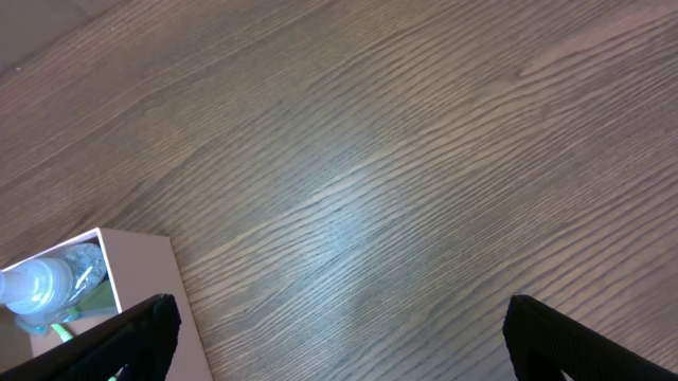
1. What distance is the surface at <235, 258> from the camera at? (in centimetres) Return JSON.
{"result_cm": 37.6}
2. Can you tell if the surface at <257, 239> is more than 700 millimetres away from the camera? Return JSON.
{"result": false}
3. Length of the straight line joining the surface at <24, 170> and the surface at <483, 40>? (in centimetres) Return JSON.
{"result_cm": 58.8}
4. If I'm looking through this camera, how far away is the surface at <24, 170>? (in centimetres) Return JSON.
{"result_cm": 43.0}
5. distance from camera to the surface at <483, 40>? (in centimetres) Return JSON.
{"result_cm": 40.2}
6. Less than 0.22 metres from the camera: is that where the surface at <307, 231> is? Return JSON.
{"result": false}
